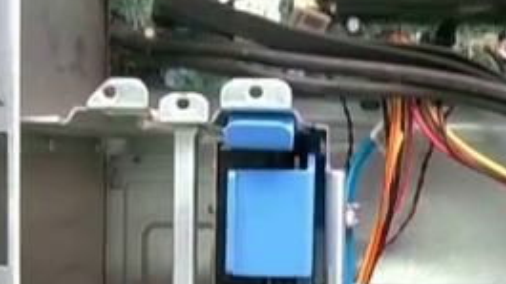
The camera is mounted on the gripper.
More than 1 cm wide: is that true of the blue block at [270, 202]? Yep.
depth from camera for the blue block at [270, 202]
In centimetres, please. 18.5 cm.
